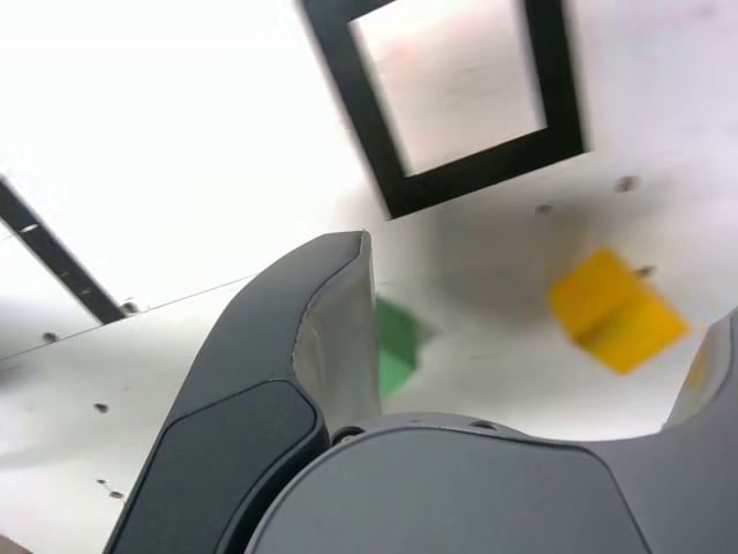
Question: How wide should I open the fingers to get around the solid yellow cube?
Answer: Approximately 5.5cm

